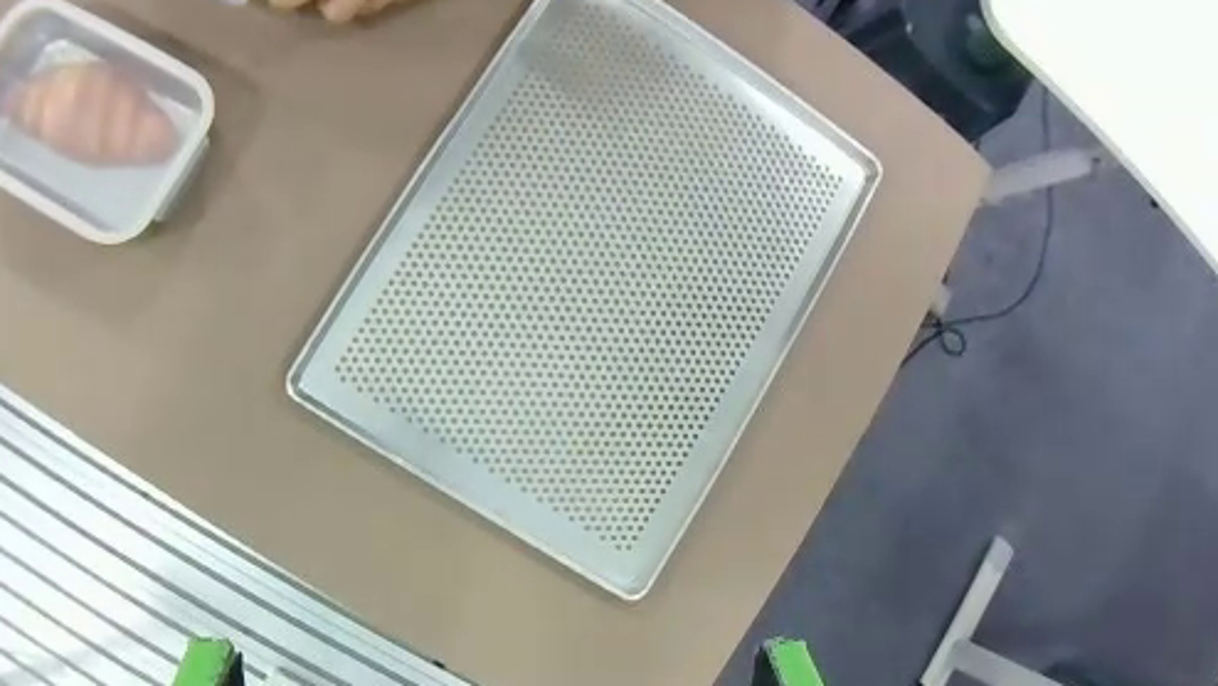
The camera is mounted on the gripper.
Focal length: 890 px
The golden croissant-shaped bread seen at x=82, y=109 — depth? In inches, please. Round it. Reply in plain English.

Depth: 22 inches.

Compute the depth of the perforated metal baking tray seen at x=565, y=322 in camera coordinates. In inches, please. Round it. Reply in plain English.

26 inches or so.

In the real world, how wide is the perforated metal baking tray seen at x=565, y=322? In inches, please. Round it. Reply in plain English.

Around 12 inches, I'd say.

Distance of the perforated metal baking tray seen at x=565, y=322 relative to the golden croissant-shaped bread seen at x=82, y=109? In inches, please. Round it. Reply in plain English.

Around 15 inches.

